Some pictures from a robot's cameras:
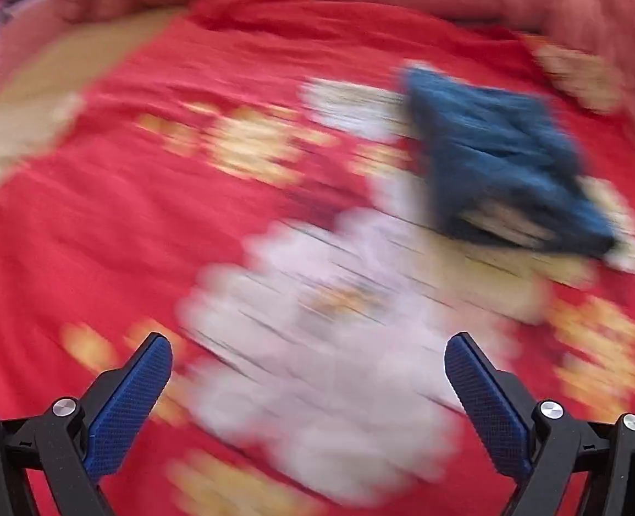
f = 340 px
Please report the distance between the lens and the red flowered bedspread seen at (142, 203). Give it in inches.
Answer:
7.0
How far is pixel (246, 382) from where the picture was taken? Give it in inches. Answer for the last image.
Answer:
5.0
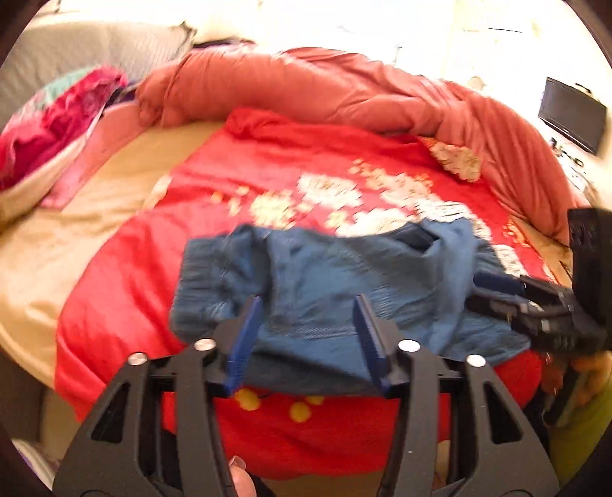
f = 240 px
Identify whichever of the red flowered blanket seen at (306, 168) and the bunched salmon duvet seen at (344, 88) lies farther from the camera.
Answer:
bunched salmon duvet
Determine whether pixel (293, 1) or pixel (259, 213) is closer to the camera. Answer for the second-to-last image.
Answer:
pixel (259, 213)
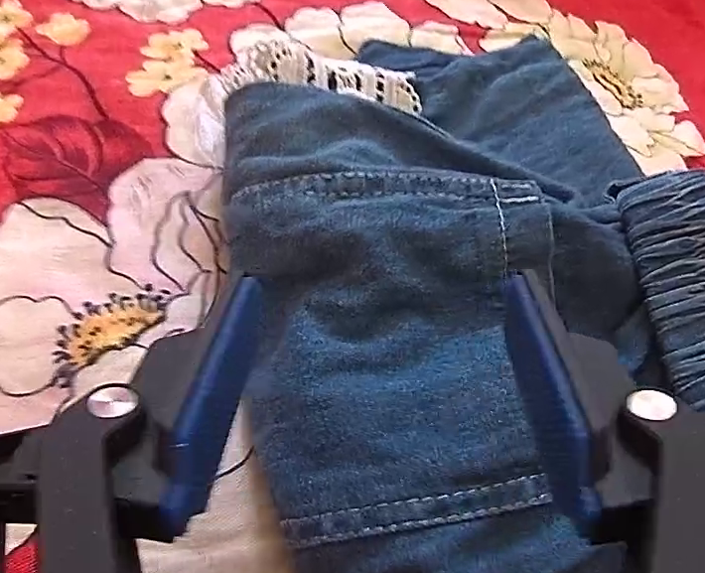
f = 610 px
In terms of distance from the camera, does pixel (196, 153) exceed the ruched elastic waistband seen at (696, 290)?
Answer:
Yes
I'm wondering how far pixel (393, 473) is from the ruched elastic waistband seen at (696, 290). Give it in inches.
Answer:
3.7
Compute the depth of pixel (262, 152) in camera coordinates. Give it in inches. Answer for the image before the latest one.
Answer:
18.7
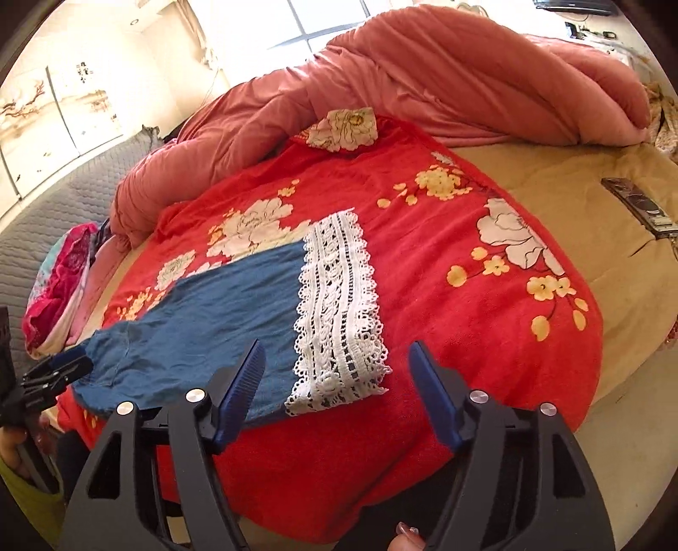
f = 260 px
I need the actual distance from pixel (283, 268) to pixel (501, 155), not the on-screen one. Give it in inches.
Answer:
15.4
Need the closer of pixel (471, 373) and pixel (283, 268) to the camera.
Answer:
pixel (471, 373)
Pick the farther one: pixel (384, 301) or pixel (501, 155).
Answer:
pixel (501, 155)
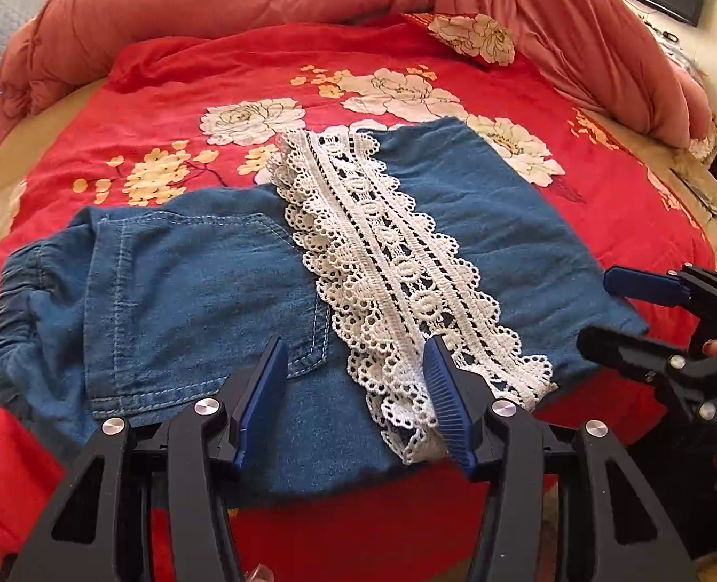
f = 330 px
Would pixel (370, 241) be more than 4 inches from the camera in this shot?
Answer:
Yes
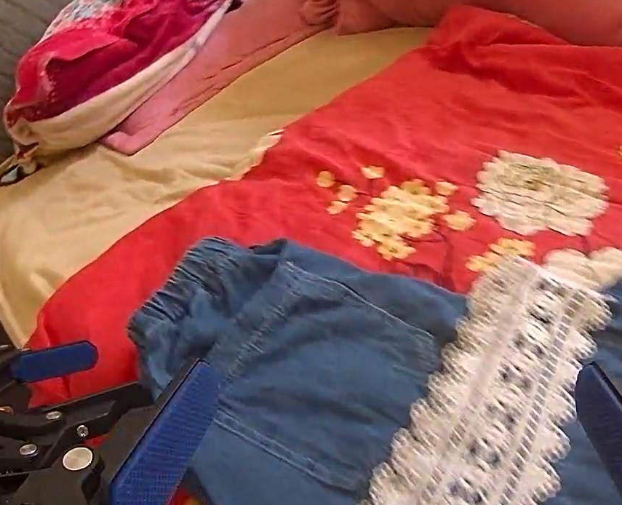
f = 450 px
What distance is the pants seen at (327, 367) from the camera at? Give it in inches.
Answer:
8.9
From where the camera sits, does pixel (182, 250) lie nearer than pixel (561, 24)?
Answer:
Yes
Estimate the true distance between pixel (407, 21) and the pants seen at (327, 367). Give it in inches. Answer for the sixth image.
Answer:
27.4
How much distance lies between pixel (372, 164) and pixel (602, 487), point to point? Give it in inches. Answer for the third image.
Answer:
4.8
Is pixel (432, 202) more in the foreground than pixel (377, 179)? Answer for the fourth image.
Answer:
Yes
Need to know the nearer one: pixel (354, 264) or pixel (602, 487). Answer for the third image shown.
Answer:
pixel (602, 487)
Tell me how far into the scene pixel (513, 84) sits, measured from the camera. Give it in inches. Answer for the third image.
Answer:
9.7
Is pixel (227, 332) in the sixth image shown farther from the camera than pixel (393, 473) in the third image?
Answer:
Yes
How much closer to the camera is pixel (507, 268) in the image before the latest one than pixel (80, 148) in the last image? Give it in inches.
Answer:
18.9
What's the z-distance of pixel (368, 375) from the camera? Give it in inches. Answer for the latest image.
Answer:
8.7
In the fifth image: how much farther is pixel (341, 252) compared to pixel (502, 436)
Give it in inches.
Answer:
3.0
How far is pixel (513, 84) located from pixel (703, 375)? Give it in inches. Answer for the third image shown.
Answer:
6.2
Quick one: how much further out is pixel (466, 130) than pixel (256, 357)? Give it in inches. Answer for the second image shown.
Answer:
16.4
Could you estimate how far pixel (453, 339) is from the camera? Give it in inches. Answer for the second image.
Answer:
7.2
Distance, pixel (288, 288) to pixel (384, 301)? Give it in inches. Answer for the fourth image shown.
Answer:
3.8
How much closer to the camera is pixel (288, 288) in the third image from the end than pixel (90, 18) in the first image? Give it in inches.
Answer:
7.9
